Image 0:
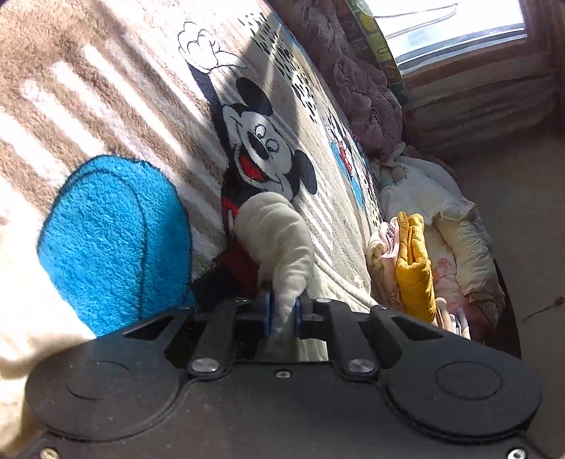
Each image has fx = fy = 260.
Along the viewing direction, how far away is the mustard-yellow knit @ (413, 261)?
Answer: It's about 439 millimeters away.
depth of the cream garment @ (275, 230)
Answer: About 141 millimeters from the camera.
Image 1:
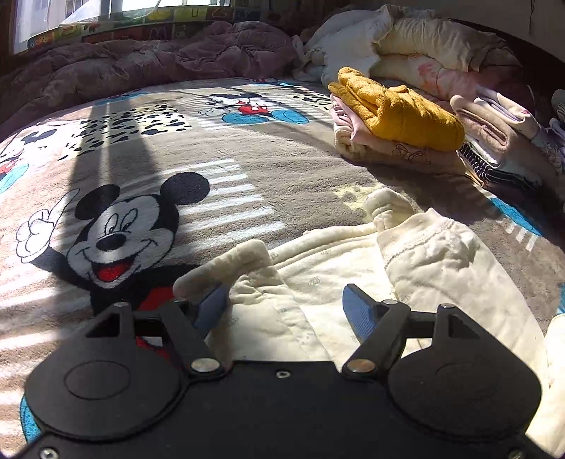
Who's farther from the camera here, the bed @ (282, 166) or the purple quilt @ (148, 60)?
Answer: The purple quilt lies farther out.
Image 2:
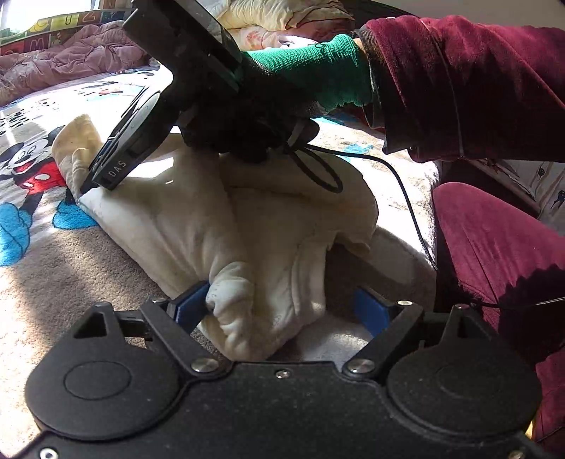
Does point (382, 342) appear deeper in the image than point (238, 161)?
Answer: no
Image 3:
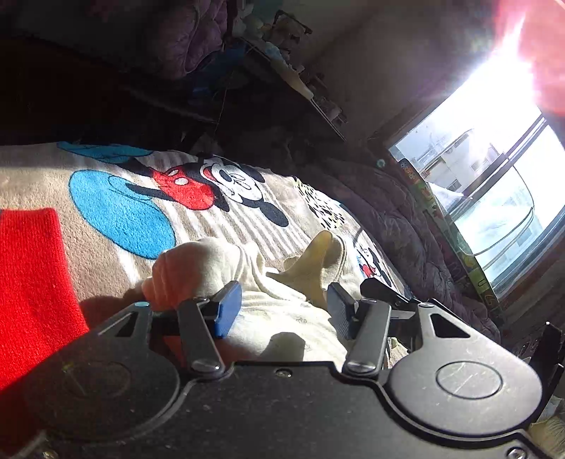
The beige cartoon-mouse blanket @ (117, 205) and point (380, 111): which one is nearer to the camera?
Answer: Looks like the beige cartoon-mouse blanket @ (117, 205).
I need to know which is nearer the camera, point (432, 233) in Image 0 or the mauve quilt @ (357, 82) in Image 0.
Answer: That's point (432, 233) in Image 0.
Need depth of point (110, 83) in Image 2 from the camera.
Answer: The depth is 673 millimeters.
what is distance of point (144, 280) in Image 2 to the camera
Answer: Roughly 150 millimeters from the viewpoint.
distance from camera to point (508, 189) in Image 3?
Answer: 1275 millimeters or so.
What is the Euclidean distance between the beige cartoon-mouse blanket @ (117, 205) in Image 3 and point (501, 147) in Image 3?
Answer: I'd say 2000 millimeters.
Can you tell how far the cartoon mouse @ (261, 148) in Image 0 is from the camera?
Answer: Looks like 237 millimeters.
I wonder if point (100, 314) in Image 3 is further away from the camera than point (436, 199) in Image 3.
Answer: no
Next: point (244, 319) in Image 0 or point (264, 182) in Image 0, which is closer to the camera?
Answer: Point (244, 319) in Image 0.
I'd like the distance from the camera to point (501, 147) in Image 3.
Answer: Point (501, 147) in Image 3 sits about 1257 millimeters away.
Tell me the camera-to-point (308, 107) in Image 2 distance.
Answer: I'd say 179 millimeters.
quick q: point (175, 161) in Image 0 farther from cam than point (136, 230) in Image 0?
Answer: yes
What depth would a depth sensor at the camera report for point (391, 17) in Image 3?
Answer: Somewhere near 1378 millimeters.
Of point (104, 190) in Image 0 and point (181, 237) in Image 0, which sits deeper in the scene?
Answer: Point (181, 237) in Image 0 lies farther out.
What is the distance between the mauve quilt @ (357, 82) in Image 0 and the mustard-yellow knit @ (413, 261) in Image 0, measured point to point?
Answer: Just about 1068 millimeters.
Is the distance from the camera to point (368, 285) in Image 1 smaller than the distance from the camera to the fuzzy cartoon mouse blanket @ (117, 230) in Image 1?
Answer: yes
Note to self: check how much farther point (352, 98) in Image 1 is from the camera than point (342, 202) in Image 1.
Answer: 95 millimeters, approximately.
